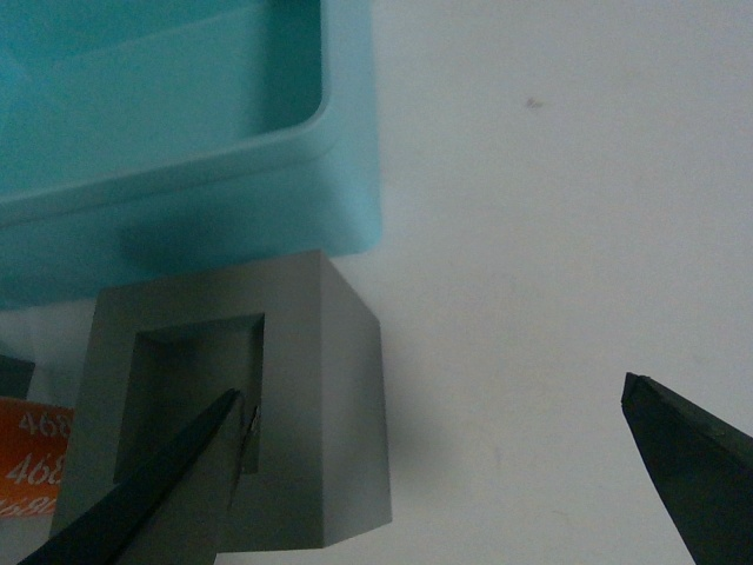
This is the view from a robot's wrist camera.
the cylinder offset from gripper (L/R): left 0.145 m
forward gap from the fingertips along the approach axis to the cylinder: 0.056 m
